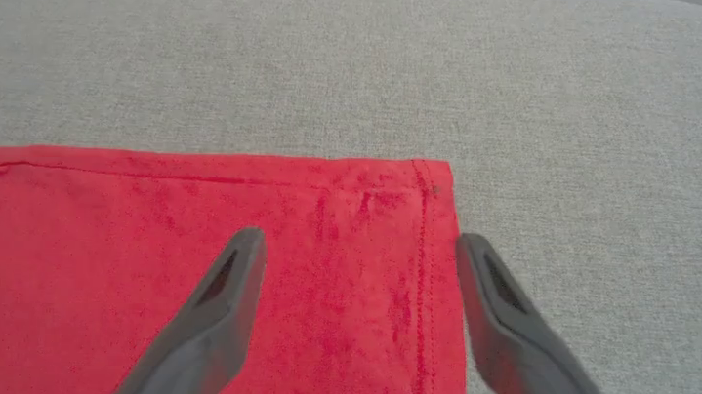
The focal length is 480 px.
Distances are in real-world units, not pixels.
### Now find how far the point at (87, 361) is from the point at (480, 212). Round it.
7 inches

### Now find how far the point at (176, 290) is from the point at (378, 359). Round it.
3 inches

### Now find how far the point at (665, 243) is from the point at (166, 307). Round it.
8 inches

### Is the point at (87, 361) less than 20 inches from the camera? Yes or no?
yes

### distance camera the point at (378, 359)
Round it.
7 inches

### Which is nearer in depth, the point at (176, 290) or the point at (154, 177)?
the point at (176, 290)

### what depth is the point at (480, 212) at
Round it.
9 inches

